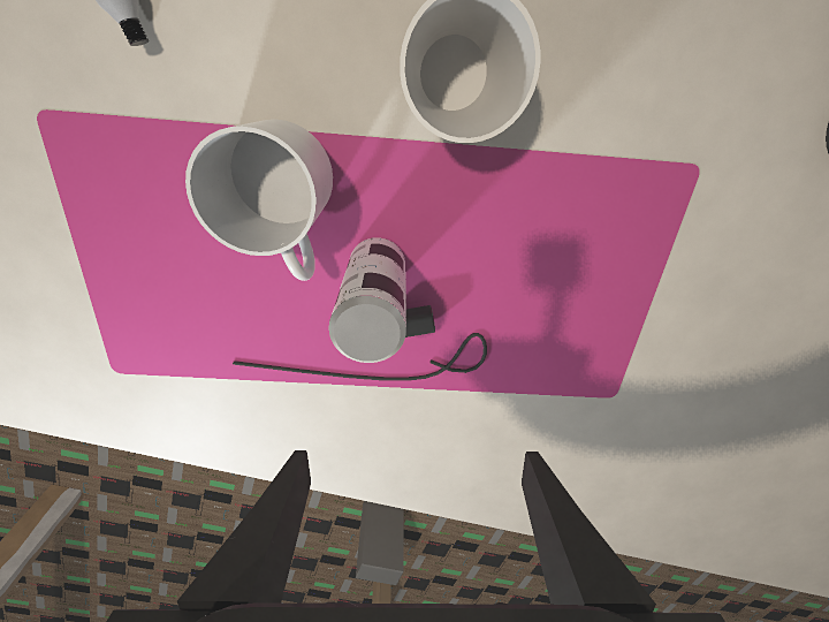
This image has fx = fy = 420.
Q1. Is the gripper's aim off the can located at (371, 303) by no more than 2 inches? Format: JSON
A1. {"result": true}

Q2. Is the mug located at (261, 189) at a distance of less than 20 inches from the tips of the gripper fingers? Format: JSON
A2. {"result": true}

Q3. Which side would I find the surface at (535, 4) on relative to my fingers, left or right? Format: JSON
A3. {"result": "right"}

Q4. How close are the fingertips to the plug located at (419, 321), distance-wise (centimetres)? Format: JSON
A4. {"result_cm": 26.7}

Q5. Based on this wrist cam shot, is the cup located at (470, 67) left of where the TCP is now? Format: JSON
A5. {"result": false}

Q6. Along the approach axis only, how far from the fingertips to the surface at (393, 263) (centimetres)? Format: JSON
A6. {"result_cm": 22.3}

